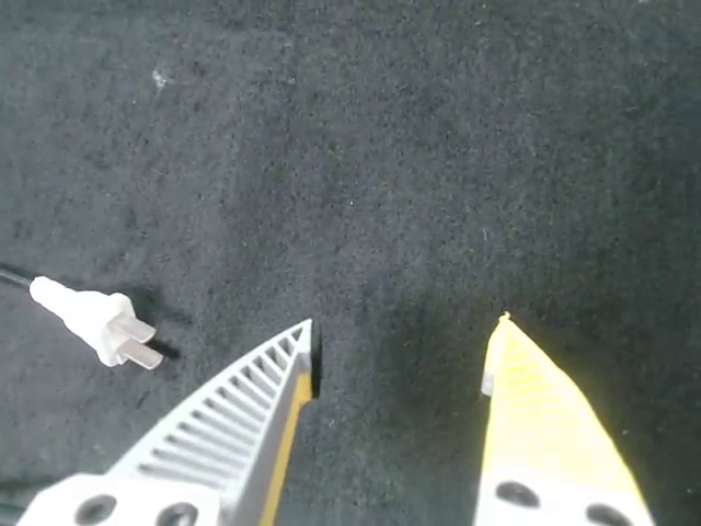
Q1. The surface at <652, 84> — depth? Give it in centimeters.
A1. Roughly 16.5 cm.

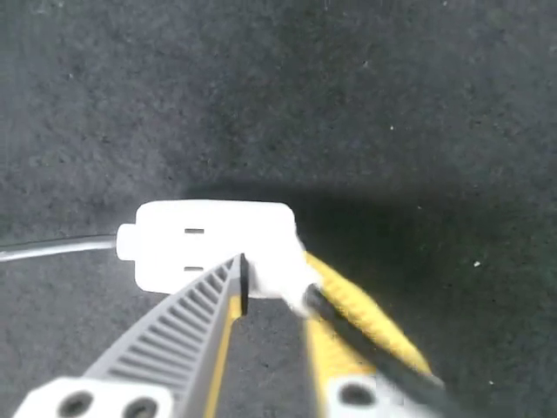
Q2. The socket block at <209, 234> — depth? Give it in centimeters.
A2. Roughly 13.1 cm.

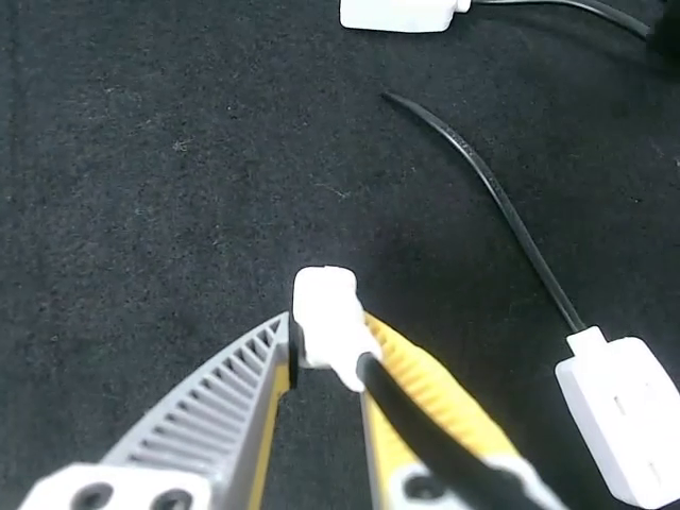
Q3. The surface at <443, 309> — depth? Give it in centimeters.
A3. Roughly 18.6 cm.

